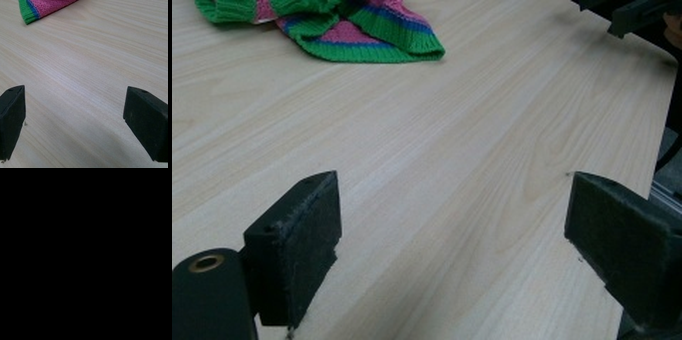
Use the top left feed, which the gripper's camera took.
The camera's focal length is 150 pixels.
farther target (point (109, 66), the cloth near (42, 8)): The cloth near (42, 8)
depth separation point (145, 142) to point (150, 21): 0.12 m
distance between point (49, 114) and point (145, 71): 0.10 m
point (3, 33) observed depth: 0.21 m
